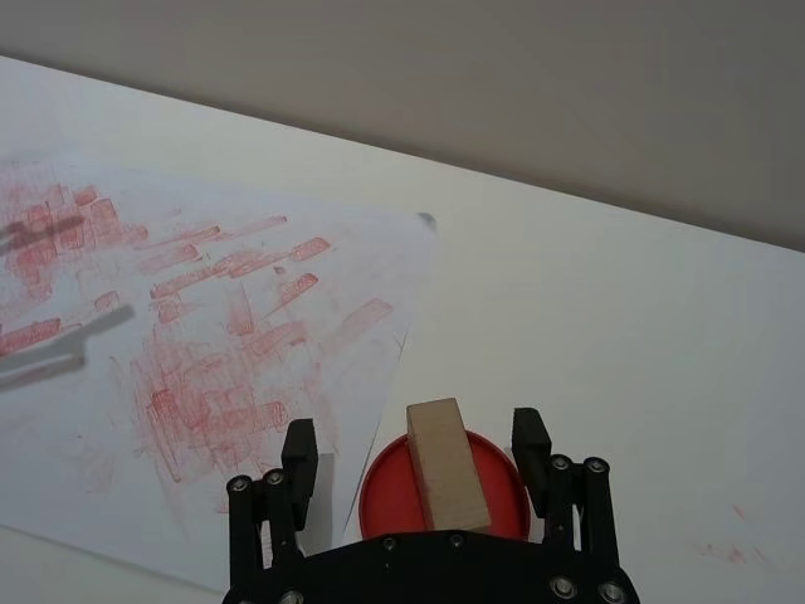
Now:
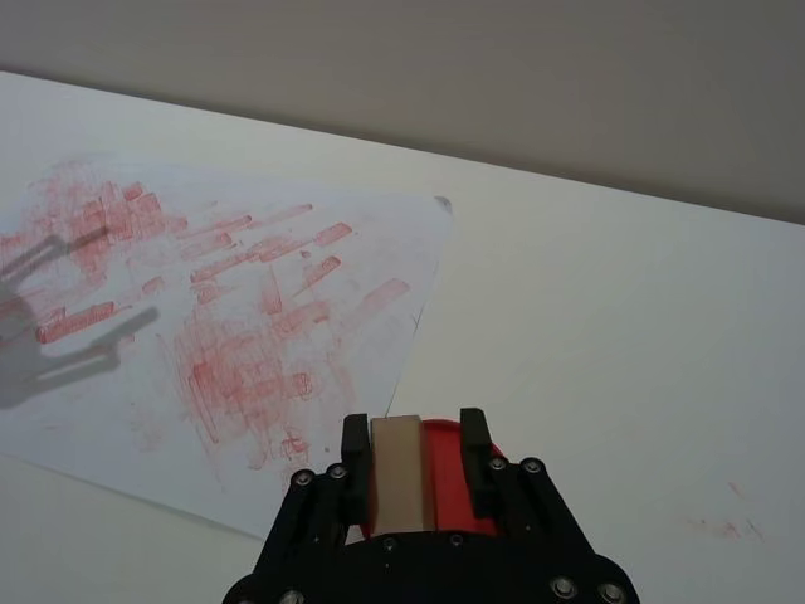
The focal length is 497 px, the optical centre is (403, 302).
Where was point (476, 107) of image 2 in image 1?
[462, 121]
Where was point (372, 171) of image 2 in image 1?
[352, 183]
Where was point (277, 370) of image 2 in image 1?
[248, 398]
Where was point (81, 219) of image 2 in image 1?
[23, 225]
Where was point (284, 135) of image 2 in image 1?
[256, 141]
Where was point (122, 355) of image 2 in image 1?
[69, 380]
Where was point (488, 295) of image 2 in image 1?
[477, 317]
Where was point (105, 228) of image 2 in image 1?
[51, 235]
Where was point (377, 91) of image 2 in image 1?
[359, 99]
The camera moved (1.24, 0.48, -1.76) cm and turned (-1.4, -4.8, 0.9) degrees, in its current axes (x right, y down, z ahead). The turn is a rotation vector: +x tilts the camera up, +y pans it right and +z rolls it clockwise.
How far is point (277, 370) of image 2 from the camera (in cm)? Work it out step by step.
In image 1: (248, 398)
Lens distortion: small
Without the rotation = (248, 398) rotated by (1.4, 4.8, -0.9) degrees = (295, 386)
Shift in x = 295 − 277 = 18 px
Pixels from centre = 295 − 403 = -108 px
Depth = (focal length × move right − pixels from centre × move ahead) / shift = (497 × 1.24 − (-108) × (-1.76)) / 18 = (616.28 − 190.08) / 18 = 426.2 / 18 = 23.7 cm
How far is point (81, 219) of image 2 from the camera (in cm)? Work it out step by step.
In image 1: (23, 225)
Lens distortion: small
Without the rotation = (23, 225) rotated by (1.4, 4.8, -0.9) degrees = (83, 223)
Shift in y = 223 − 219 = 4 px, too small to triangulate
Estimated depth ≈ 31.8 cm
